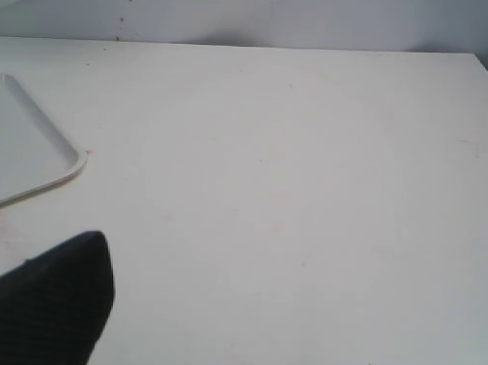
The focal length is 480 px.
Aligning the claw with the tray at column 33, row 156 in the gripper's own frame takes 24.6 centimeters to the left and 8.4 centimeters down.
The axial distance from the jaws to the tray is 32.4 centimeters.
